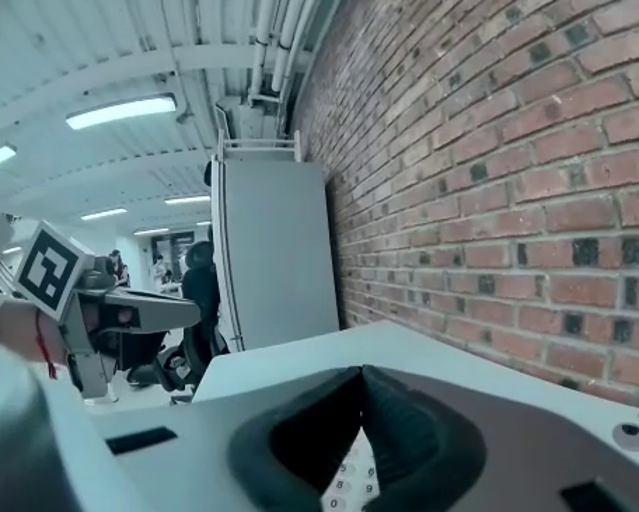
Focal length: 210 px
1. Would you say the point at 219,94 sits under 400 cm away from the camera? (yes/no)
yes
2. If I'm looking through this camera, how far away is the point at 222,119?
206.7 cm
3. Is the separation between the point at 426,188 and the camera under 100 cm? (yes/no)
yes
4. Which is the more distant of the point at 213,104 and the point at 533,138?
the point at 213,104
5. If you measured straight from the point at 324,227 to the point at 426,188 with a ruler, what would you get?
63.1 cm
6. How far apart are the point at 219,94 and the point at 533,138 in real space, point to point?
275.9 cm
7. In three-dimensional space, how far apart are the point at 222,119 and the point at 457,197?
255.4 cm
8. The point at 324,227 — depth?
106.4 cm
